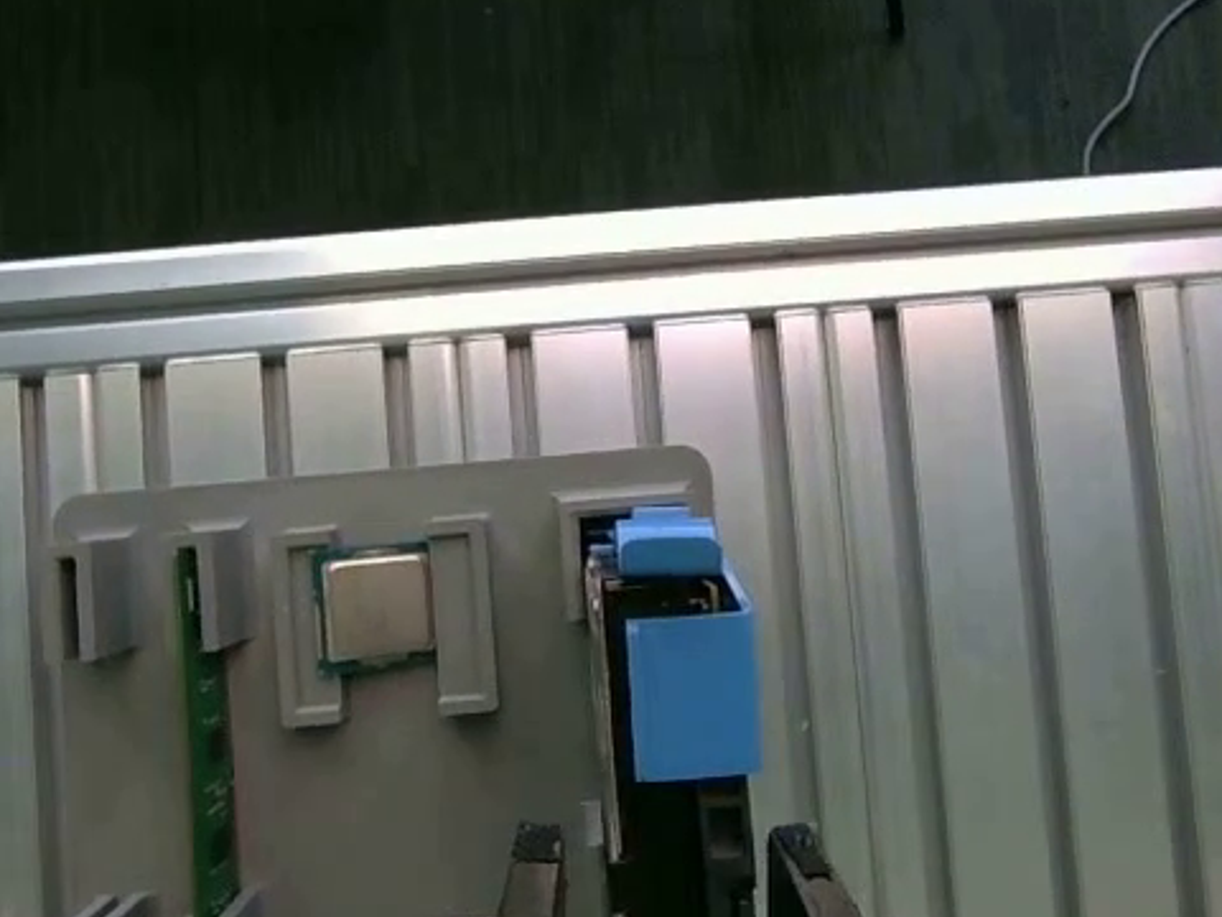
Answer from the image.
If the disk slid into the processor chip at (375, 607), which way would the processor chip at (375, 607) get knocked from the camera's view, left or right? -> left
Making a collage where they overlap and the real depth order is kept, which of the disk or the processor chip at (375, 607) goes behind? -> the processor chip
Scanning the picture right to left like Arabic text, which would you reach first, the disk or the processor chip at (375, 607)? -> the disk
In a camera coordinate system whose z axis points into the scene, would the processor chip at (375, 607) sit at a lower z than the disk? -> no
